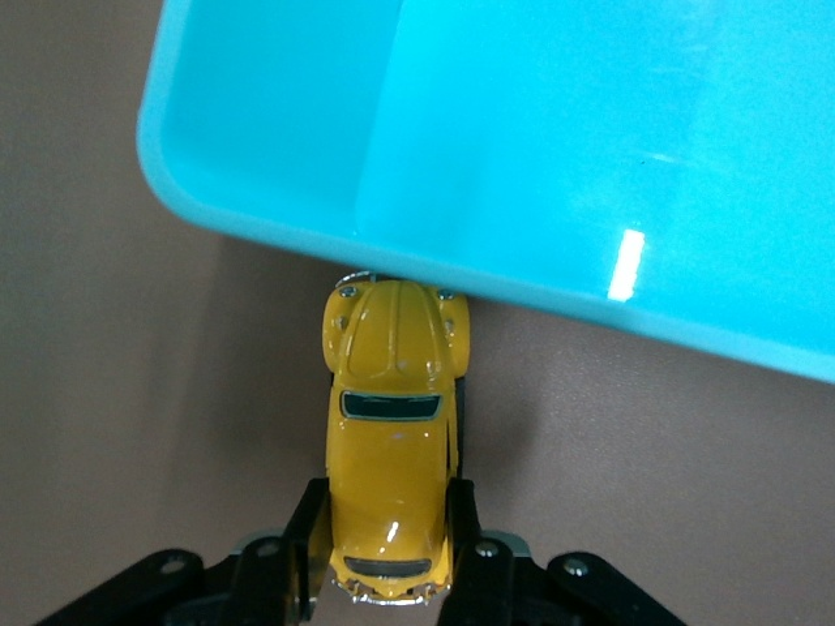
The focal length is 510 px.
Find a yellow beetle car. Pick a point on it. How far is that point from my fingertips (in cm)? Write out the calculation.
Where the fingertips would meet: pixel (389, 509), depth ≈ 16.4 cm
Yellow beetle car: pixel (395, 335), depth ≈ 14.9 cm
Ahead = object depth - fingertip depth = 14.9 - 16.4 = -1.5 cm
Right of the fingertips ≈ 0.3 cm
Down from the fingertips ≈ -5.7 cm
Distance = sqrt(ahead^2 + right^2 + down^2) = sqrt((-1.5)^2 + 0.3^2 + (-5.7)^2) = 5.9 cm
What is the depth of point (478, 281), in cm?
8.0
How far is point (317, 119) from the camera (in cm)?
12.8
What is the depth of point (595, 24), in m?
0.164
